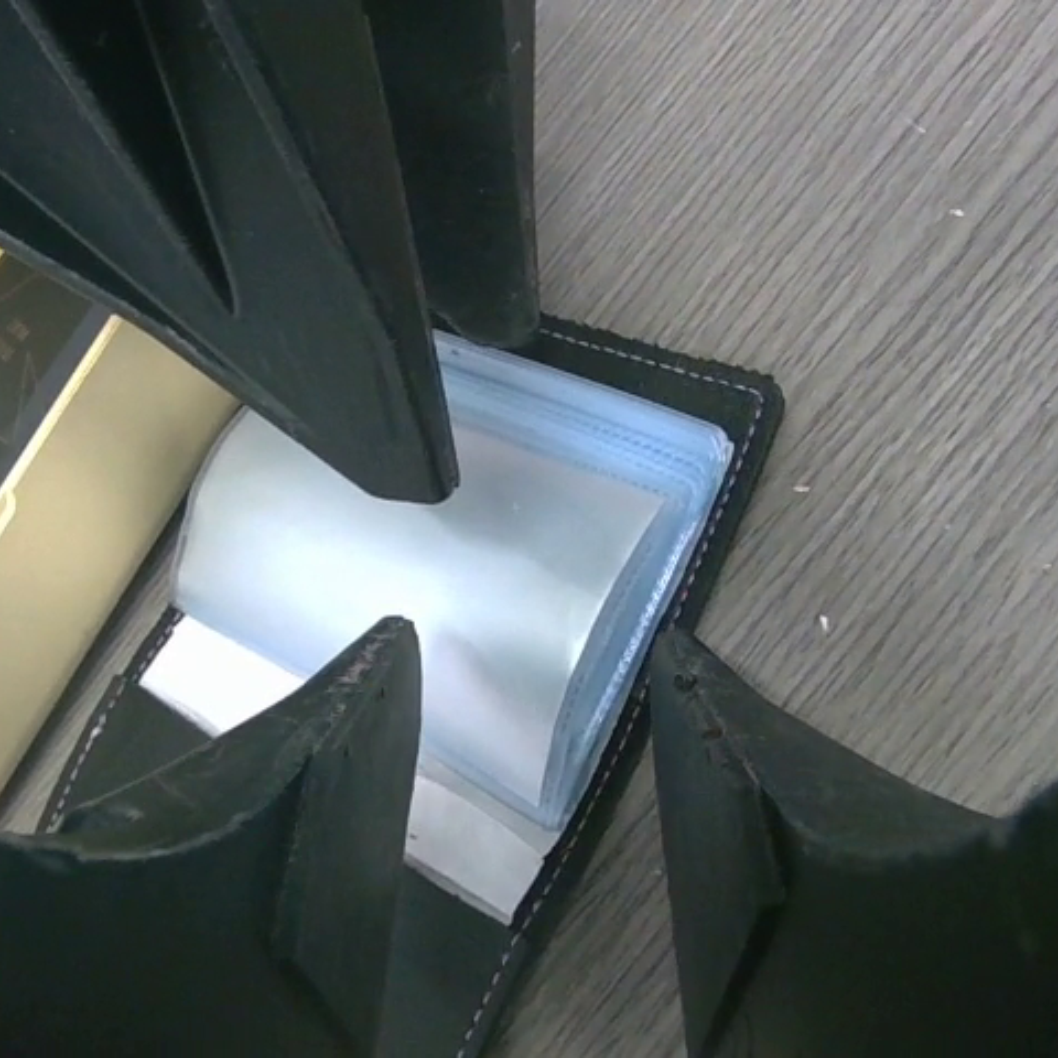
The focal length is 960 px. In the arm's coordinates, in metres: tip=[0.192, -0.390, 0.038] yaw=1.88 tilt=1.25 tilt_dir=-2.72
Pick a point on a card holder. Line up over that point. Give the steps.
Card holder: pixel (461, 948)
Going straight down, the gripper lands at: (551, 661)
Gap right in the picture ≈ -0.017 m
Gap up in the picture ≈ -0.045 m
Picture right, in the arm's axes = (cos(yaw), sin(yaw)) = (cos(1.88), sin(1.88)) = (-0.304, 0.953)
Picture up, in the arm's axes = (-sin(yaw), cos(yaw)) = (-0.953, -0.304)
Move = gap right × picture right + gap up × picture up = -0.017 × (-0.304, 0.953) + (-0.045) × (-0.953, -0.304) = (0.048, -0.003) m
New position = tip + move = (0.192, -0.390) + (0.048, -0.003) = (0.240, -0.393) m
Length of the move = √(0.048² + (-0.003)²) = 0.048 m
Lined up before the move (within 0.02 m)? 0.048 ≥ 0.02, so no
